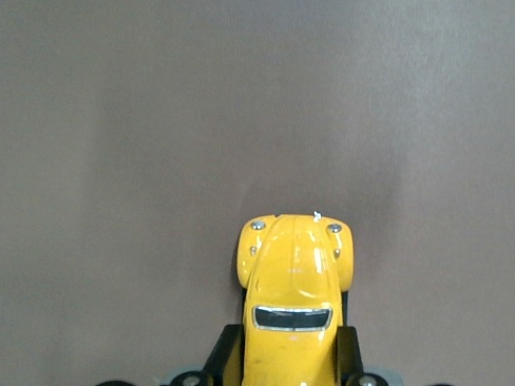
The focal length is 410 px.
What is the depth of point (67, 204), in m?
0.179
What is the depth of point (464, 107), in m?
0.186
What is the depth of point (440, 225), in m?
0.185
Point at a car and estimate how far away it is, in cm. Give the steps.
Position in the image: (291, 336)
Edges: (243, 331), (338, 333)
Span in pixels = sqrt((338 - 243)^2 + (333 - 331)^2) = 95 px
Physical span ≈ 3.4 cm
Depth = focal length * physical span / span in pixels = 410 * 3.4 / 95 = 14.7 cm
